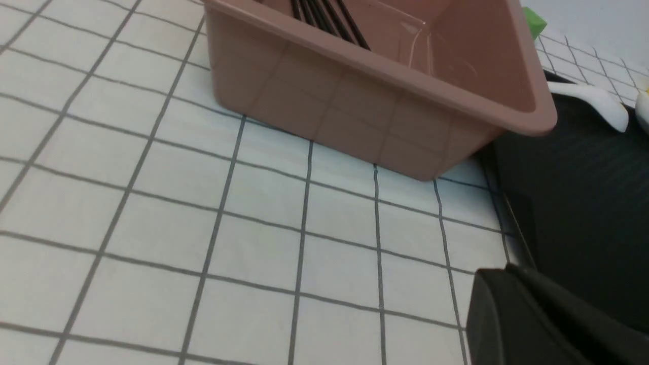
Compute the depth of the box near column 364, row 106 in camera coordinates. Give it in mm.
274

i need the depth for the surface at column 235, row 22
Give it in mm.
239

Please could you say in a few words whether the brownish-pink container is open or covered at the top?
Open at the top

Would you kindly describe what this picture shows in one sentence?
A brownish-pink plastic bin holding some dark, thin items sits on a white surface with a dark grid pattern, with a black object and a white spoon-like item to its right and a dark gripper part at the lower right.

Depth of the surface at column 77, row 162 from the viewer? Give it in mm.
245

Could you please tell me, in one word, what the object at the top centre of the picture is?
Bin

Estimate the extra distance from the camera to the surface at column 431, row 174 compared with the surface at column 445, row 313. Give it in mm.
58

